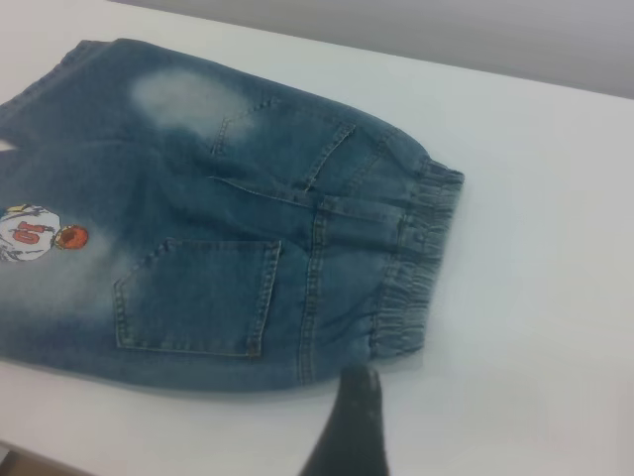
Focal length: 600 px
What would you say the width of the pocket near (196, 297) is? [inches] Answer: around 5.0 in
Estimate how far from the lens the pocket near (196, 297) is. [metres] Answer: around 0.500 m
